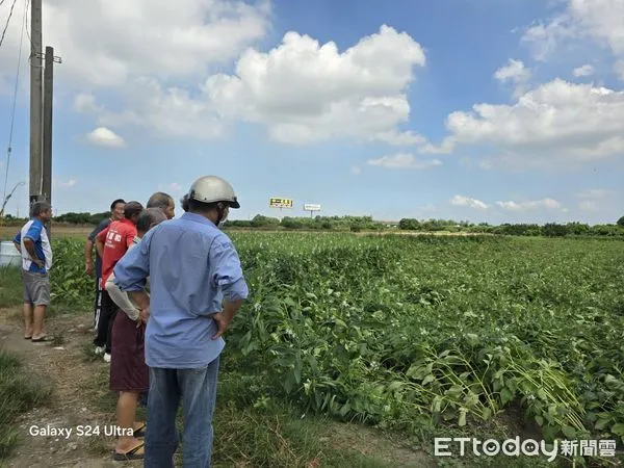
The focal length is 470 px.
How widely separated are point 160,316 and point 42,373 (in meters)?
3.40

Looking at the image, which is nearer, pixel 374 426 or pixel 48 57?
pixel 374 426

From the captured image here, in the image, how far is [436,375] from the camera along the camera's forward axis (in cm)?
447

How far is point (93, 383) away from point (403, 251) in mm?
14520

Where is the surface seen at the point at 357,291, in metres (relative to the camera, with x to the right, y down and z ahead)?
(0.79, 1.01, 8.21)

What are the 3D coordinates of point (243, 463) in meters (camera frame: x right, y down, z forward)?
(-0.46, 1.56, 3.18)

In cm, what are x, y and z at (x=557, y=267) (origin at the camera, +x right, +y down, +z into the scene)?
(768, 106, 1462)

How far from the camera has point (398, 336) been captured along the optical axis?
4922 millimetres

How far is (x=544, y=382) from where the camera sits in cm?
416

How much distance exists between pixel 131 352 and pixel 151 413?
1.04 m

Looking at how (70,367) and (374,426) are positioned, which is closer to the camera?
(374,426)

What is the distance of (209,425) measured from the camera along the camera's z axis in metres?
2.70

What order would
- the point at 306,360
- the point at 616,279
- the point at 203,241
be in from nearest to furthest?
1. the point at 203,241
2. the point at 306,360
3. the point at 616,279

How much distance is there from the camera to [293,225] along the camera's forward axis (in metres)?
34.1

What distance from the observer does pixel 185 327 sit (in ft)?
8.50

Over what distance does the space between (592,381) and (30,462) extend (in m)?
4.69

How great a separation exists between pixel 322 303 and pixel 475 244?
21.9 meters

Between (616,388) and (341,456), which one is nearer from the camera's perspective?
(341,456)

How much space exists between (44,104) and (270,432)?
9107mm

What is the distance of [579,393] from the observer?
4.24 metres

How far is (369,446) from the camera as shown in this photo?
138 inches

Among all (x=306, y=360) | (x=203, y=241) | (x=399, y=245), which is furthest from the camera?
(x=399, y=245)

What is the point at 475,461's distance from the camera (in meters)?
3.43
